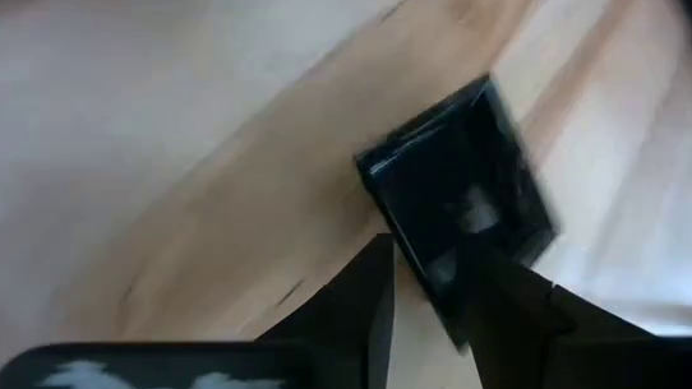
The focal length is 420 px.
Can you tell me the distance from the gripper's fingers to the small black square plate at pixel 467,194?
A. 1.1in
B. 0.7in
A
